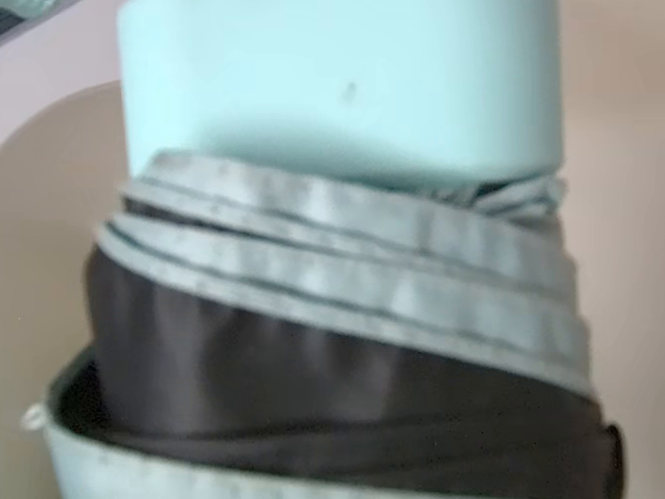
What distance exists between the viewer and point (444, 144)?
0.191ft

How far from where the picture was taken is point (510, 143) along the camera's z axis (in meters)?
0.058

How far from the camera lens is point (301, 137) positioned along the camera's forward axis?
0.199ft

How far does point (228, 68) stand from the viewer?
0.202ft

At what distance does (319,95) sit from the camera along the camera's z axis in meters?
0.060

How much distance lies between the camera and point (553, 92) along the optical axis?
0.060 metres

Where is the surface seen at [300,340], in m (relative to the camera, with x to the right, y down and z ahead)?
(-0.002, 0.007, 0.054)

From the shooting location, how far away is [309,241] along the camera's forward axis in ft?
0.181

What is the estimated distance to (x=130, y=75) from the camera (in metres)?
0.066

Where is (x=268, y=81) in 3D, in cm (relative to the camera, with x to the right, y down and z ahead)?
(-0.5, -1.4, 6.1)

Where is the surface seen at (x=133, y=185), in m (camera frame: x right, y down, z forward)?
(-0.017, -0.005, 0.059)

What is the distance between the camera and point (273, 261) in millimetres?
55
